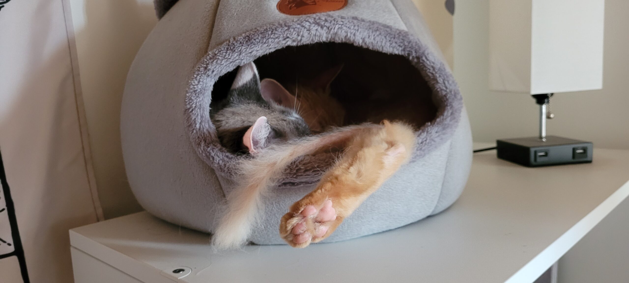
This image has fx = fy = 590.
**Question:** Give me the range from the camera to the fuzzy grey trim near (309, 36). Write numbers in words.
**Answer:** Fifty-six centimetres.

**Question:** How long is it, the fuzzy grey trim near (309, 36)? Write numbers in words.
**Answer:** Twenty-five centimetres.

